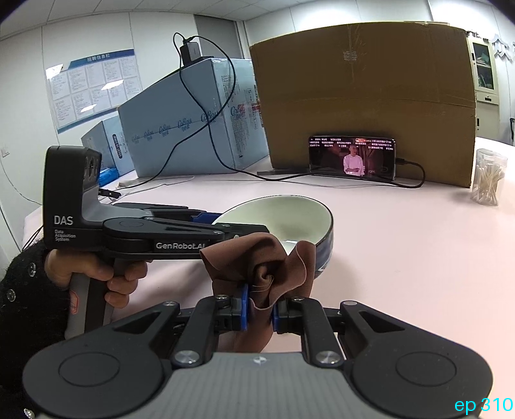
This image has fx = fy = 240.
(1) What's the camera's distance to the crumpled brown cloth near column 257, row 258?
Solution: About 0.114 m
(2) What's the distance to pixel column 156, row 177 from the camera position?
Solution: About 0.725 m
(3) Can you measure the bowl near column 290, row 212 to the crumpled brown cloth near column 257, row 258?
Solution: About 0.150 m
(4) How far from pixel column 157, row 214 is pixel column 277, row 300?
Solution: About 0.170 m
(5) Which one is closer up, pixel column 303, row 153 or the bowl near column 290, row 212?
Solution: The bowl near column 290, row 212
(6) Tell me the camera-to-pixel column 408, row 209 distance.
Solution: About 0.287 m
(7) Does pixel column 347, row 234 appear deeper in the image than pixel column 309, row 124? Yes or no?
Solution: No
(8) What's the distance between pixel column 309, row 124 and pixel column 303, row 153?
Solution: About 0.065 m
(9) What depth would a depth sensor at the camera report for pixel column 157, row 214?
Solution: About 0.229 m
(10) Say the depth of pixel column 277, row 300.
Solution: About 0.109 m
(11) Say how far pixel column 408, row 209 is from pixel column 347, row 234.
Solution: About 0.110 m
